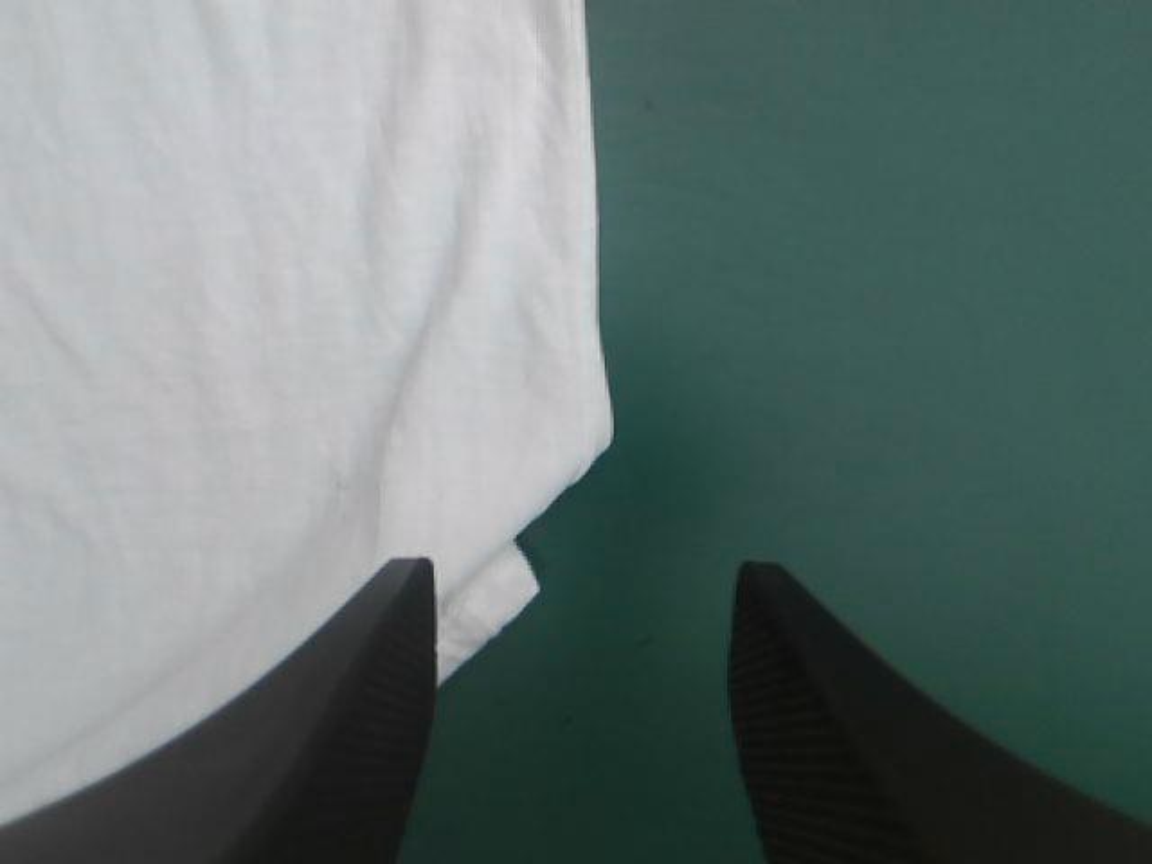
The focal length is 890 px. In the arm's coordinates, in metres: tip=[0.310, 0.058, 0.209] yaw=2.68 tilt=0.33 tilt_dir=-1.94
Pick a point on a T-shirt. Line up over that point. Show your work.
T-shirt: at (270, 326)
Where the gripper would land: (592, 489)
Error right in the picture ~ -0.090 m
Error up in the picture ~ 0.044 m
Picture right, in the arm's axes = (cos(yaw), sin(yaw)) = (cos(2.68), sin(2.68)) = (-0.895, 0.445)
Picture up, in the arm's axes = (-sin(yaw), cos(yaw)) = (-0.445, -0.895)
Move = error right * picture right + error up * picture up = -0.090 * (-0.895, 0.445) + 0.044 * (-0.445, -0.895) = (0.061, -0.079) m
Target = tip + move = (0.310, 0.058) + (0.061, -0.079) = (0.371, -0.021) m
Length of the move = sqrt(0.061**2 + (-0.079)**2) = 0.100 m
Already lined up (within 0.02 m)? 0.100 >= 0.02, so no
